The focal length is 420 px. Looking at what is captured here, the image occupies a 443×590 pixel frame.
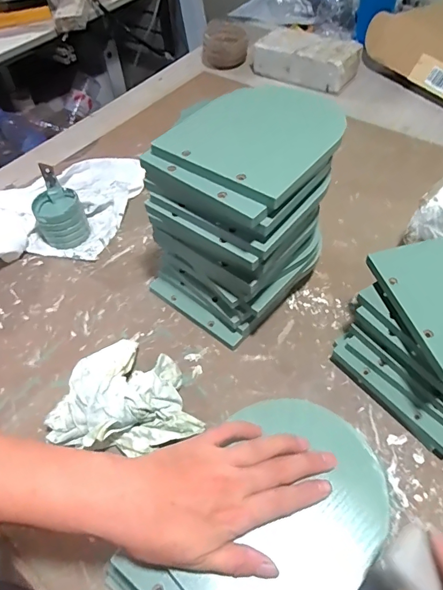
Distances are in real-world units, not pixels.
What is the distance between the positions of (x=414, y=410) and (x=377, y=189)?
380 mm

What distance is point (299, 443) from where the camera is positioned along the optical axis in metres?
0.331

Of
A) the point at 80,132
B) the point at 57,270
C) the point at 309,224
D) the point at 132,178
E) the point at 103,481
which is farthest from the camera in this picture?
the point at 80,132

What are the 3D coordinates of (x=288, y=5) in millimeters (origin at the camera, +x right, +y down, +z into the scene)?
(180, -777, 1135)

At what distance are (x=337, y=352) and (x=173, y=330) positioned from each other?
0.198m

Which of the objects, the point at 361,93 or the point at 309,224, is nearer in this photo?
the point at 309,224

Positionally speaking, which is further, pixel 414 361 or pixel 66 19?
pixel 66 19

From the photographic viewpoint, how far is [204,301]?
1.713 ft

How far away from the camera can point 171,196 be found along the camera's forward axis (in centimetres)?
42.3

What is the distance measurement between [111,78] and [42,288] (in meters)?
1.611

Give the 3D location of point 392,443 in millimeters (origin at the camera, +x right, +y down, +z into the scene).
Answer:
(173, 150, 424)

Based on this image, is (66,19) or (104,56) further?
(104,56)

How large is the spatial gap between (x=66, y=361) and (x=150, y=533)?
28.7 centimetres

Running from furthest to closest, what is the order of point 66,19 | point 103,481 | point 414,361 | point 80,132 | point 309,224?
1. point 66,19
2. point 80,132
3. point 309,224
4. point 414,361
5. point 103,481

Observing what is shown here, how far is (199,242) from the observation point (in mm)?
431

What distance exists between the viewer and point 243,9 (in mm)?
1225

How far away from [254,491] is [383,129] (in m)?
0.702

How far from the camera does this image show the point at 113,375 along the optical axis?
17.35 inches

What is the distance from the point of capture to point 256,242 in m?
0.389

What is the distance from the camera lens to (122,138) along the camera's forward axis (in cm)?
84.0

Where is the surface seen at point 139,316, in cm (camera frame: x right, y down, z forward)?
(-10.6, 2.7, 54.1)

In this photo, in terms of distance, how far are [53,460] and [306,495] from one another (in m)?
0.180

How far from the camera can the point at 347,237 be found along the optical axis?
60.4 centimetres
